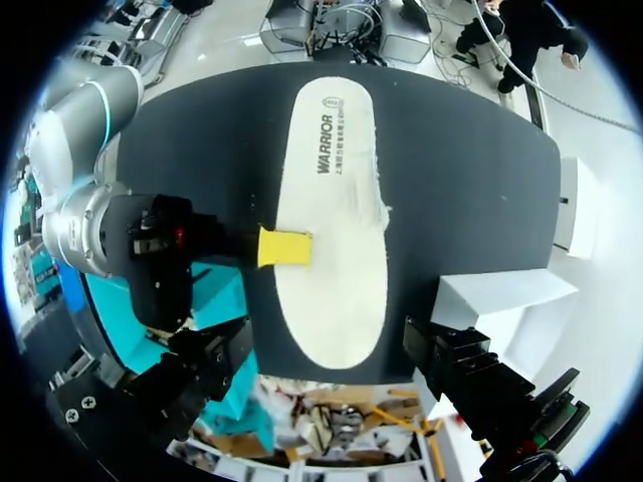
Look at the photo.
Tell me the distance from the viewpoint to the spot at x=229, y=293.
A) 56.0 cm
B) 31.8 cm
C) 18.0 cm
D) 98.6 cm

B

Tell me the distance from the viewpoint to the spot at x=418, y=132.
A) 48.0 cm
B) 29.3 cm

B

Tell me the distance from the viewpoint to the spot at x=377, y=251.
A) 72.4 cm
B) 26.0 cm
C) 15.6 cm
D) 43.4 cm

C

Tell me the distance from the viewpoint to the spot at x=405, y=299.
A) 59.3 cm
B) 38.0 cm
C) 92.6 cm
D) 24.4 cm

B

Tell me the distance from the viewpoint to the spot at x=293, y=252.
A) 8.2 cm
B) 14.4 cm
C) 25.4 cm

B

